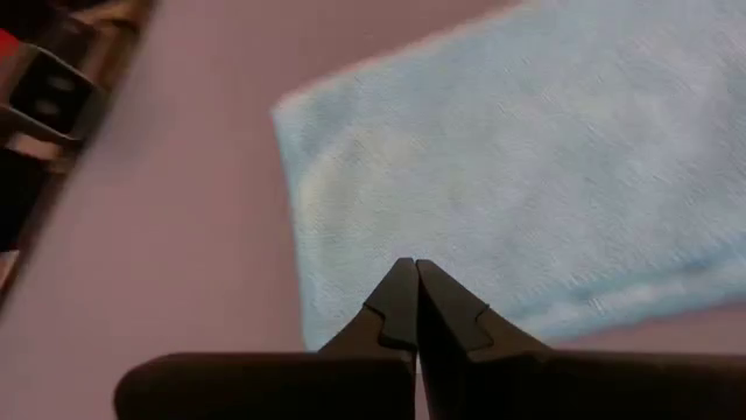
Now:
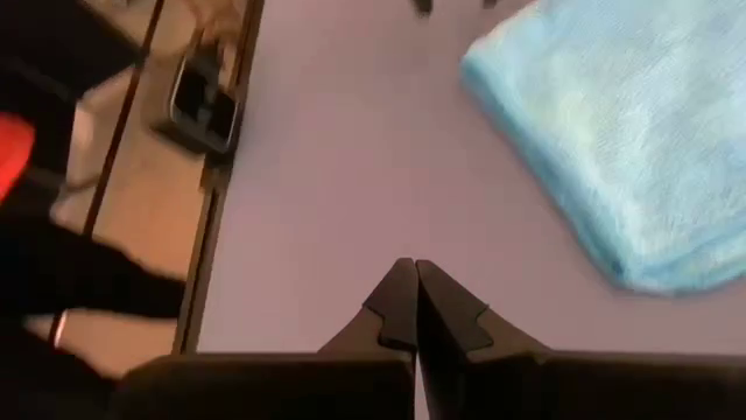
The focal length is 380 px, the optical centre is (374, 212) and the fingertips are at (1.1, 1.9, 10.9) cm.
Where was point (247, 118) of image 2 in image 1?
[108, 116]
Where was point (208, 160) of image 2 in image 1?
[57, 143]
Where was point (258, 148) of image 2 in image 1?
[106, 152]
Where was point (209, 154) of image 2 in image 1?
[56, 140]
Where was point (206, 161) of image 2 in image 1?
[56, 144]
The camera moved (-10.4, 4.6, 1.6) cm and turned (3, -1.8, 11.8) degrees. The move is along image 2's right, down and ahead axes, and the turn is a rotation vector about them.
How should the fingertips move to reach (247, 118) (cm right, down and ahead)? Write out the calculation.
Same point in image 1: (108, 116)
Lens distortion: small
With the camera's turn undone = (108, 116) rotated by (-3, 1.8, -11.8) degrees = (116, 192)
Parallax in x = 116 - 247 = -131 px
Pixels from centre = 116 - 374 = -258 px
Depth = (focal length * move right - pixels from centre * move ahead) / parallax = (380 * (-10.4) - (-258) * 1.6) / (-131) = (-3952 - (-412.8)) / (-131) = -3539.2 / (-131) = 27.0 cm
Right of the camera = (x - centre x) * depth / focal length = (247 - 374) * 27.0 / 380 = -9.0 cm
Down from the camera = (y - centre y) * depth / focal length = (118 - 212) * 27.0 / 380 = -6.7 cm
From the fingertips = (right, down, depth) - fingertips = (-9.0, -6.7, 27.0) - (1.1, 1.9, 10.9) = (-10.1, -8.6, 16.1) cm
Between the fingers? no
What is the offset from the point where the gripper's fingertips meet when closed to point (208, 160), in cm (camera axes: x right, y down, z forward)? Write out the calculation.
Same point in image 1: (57, 143)
Lens distortion: small
With the camera's turn undone = (57, 143) rotated by (-3, 1.8, -11.8) degrees = (73, 228)
Parallax in x = 73 - 208 = -135 px
Pixels from centre = 73 - 374 = -301 px
Depth = (focal length * move right - pixels from centre * move ahead) / parallax = (380 * (-10.4) - (-301) * 1.6) / (-135) = (-3952 - (-481.6)) / (-135) = -3470.4 / (-135) = 25.7 cm
Right of the camera ~ -11.4 cm
Down from the camera ~ -3.5 cm
From the fingertips = (right, down, depth) - fingertips = (-11.4, -3.5, 25.7) - (1.1, 1.9, 10.9) = (-12.5, -5.4, 14.8) cm
Between the fingers? no
